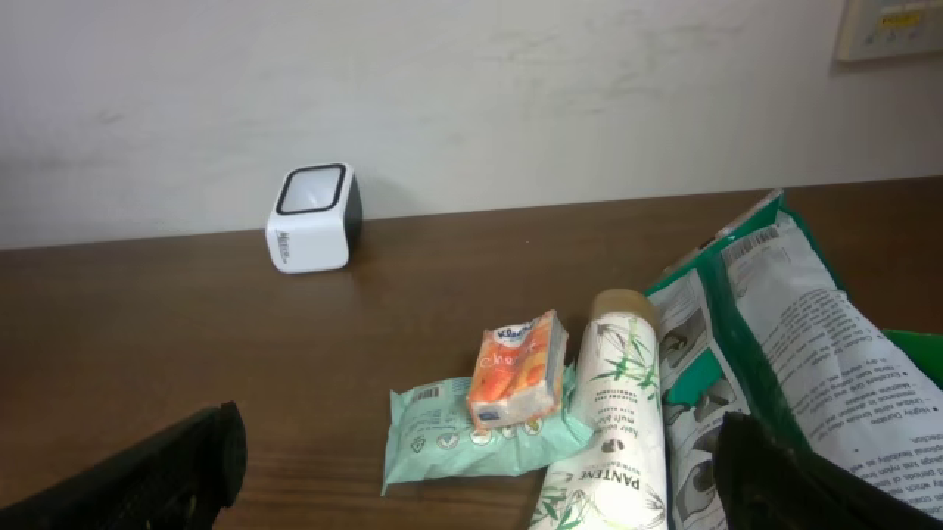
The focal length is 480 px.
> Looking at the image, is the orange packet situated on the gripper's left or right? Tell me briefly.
The orange packet? right.
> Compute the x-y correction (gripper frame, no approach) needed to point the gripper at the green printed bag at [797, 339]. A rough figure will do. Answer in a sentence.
Move the gripper 0.15 m right and 0.05 m down.
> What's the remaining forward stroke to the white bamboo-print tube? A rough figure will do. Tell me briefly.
0.13 m or so.
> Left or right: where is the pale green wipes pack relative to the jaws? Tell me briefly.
Left, as far as I can tell.
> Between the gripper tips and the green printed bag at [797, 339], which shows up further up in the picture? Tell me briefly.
In the picture, the green printed bag at [797, 339] appears further up.
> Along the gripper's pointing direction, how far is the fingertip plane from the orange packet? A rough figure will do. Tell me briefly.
About 0.15 m along the axis.
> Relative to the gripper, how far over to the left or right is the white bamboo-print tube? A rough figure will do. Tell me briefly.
0.08 m right, roughly.
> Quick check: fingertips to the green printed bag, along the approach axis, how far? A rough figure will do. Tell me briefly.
Something like 0.11 m.
